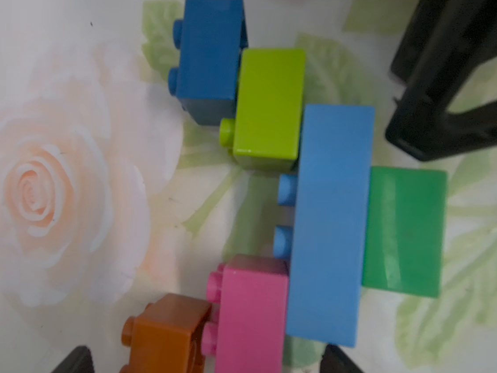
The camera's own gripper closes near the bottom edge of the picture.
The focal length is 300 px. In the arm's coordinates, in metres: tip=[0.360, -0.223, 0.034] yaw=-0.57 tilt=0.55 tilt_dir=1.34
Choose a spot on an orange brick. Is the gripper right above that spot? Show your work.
Orange brick: pixel (162, 365)
Where the gripper would land: (209, 363)
Offset right in the picture ≈ -0.016 m
Offset up in the picture ≈ -0.001 m
Picture right, in the arm's axes = (cos(yaw), sin(yaw)) = (cos(-0.57), sin(-0.57)) = (0.842, -0.540)
Picture up, in the arm's axes = (-sin(yaw), cos(yaw)) = (0.540, 0.842)
Move = offset right * picture right + offset up * picture up = -0.016 * (0.842, -0.540) + (-0.001) * (0.540, 0.842) = (-0.014, 0.008) m
Target = tip + move = (0.360, -0.223) + (-0.014, 0.008) = (0.346, -0.215) m
Distance to move = sqrt((-0.014)^2 + 0.008^2) = 0.016 m
Lined up (within 0.02 m)? 0.016 < 0.02, so yes
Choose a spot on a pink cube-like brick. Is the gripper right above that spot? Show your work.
Pink cube-like brick: pixel (248, 321)
Where the gripper would land: (209, 363)
Offset right in the picture ≈ 0.012 m
Offset up in the picture ≈ 0.014 m
Picture right, in the arm's axes = (cos(yaw), sin(yaw)) = (cos(-0.57), sin(-0.57)) = (0.842, -0.540)
Picture up, in the arm's axes = (-sin(yaw), cos(yaw)) = (0.540, 0.842)
Move = offset right * picture right + offset up * picture up = 0.012 * (0.842, -0.540) + 0.014 * (0.540, 0.842) = (0.018, 0.005) m
Target = tip + move = (0.360, -0.223) + (0.018, 0.005) = (0.378, -0.218) m
Distance to move = sqrt(0.018^2 + 0.005^2) = 0.019 m
Lined up (within 0.02 m)? 0.019 < 0.02, so yes
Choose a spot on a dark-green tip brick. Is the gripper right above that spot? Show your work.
Dark-green tip brick: pixel (402, 232)
Where the gripper would land: (209, 363)
Offset right in the picture ≈ 0.056 m
Offset up in the picture ≈ 0.041 m
Picture right, in the arm's axes = (cos(yaw), sin(yaw)) = (cos(-0.57), sin(-0.57)) = (0.842, -0.540)
Picture up, in the arm's axes = (-sin(yaw), cos(yaw)) = (0.540, 0.842)
Move = offset right * picture right + offset up * picture up = 0.056 * (0.842, -0.540) + 0.041 * (0.540, 0.842) = (0.069, 0.004) m
Target = tip + move = (0.360, -0.223) + (0.069, 0.004) = (0.429, -0.219) m
Distance to move = sqrt(0.069^2 + 0.004^2) = 0.069 m
Lined up (within 0.02 m)? 0.069 >= 0.02, so no
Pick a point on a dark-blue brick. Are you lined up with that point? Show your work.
Dark-blue brick: pixel (210, 54)
Where the gripper would land: (209, 363)
Offset right in the picture ≈ 0.000 m
Offset up in the picture ≈ 0.095 m
Picture right, in the arm's axes = (cos(yaw), sin(yaw)) = (cos(-0.57), sin(-0.57)) = (0.842, -0.540)
Picture up, in the arm's axes = (-sin(yaw), cos(yaw)) = (0.540, 0.842)
Move = offset right * picture right + offset up * picture up = 0.000 * (0.842, -0.540) + 0.095 * (0.540, 0.842) = (0.051, 0.080) m
Target = tip + move = (0.360, -0.223) + (0.051, 0.080) = (0.411, -0.143) m
Distance to move = sqrt(0.051^2 + 0.080^2) = 0.095 m
Lined up (within 0.02 m)? 0.095 >= 0.02, so no
